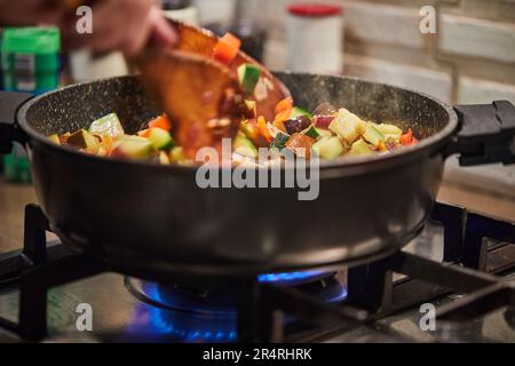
> Please give distance of the pan rim at pixel (325, 164) from the diced carrot at pixel (227, 48).
7.5 in
> Compare the depth of the diced carrot at pixel (227, 48) and the pan rim at pixel (325, 164); which is closer to the camera?
The pan rim
> How far from the camera would you say the diced zucchini at pixel (133, 148) is?
35.2 in
> Give me the depth of the spot at pixel (373, 200).
32.4 in
> please estimate depth for the spot at pixel (125, 260)
32.8 in
> delta depth the spot at pixel (327, 103) vs the spot at pixel (353, 223)?
8.3 in
